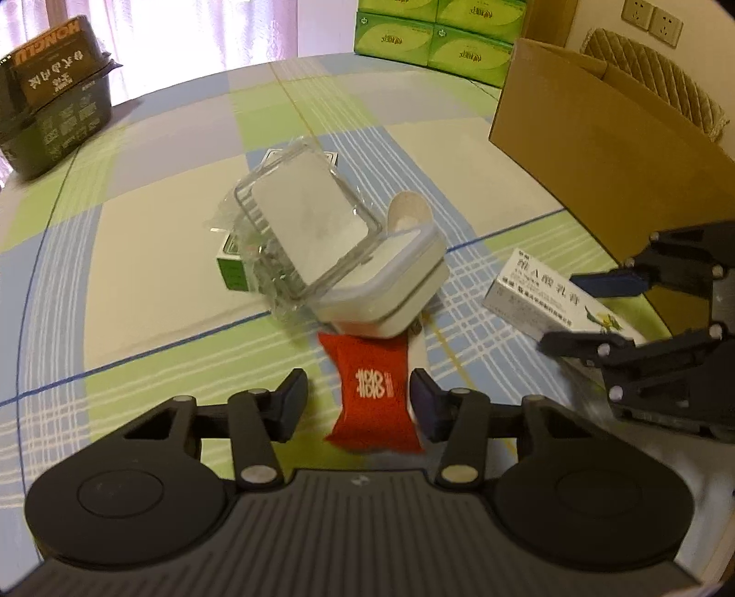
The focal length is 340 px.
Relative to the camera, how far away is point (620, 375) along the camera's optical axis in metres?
0.126

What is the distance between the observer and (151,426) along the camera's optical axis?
0.252 feet

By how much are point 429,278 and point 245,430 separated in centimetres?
11.4

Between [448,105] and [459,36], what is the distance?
166mm

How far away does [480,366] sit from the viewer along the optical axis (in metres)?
0.186

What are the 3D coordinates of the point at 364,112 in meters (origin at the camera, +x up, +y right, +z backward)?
(0.205, 0.004, -0.349)

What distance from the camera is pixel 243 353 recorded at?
18.1cm

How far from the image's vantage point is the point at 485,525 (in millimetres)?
45

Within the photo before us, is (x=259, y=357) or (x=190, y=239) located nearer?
(x=259, y=357)

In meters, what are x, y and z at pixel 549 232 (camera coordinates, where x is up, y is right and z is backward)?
(0.053, 0.162, -0.259)

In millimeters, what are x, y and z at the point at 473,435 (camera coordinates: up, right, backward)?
(-34, 27, -75)

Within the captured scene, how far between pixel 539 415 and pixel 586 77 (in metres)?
0.276

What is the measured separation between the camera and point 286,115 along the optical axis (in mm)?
335

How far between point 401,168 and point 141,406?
0.270 meters

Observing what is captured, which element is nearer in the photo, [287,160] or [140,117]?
[287,160]

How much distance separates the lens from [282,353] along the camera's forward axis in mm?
183

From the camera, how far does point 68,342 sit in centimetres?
16.7

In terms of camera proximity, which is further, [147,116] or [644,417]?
[147,116]

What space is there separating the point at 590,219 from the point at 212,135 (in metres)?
0.382

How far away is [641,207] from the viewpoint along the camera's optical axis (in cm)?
20.1

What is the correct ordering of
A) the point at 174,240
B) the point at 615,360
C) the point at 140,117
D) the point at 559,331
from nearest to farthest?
1. the point at 615,360
2. the point at 559,331
3. the point at 174,240
4. the point at 140,117

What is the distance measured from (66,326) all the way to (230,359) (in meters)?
0.136

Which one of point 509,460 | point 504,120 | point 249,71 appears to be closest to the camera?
point 509,460
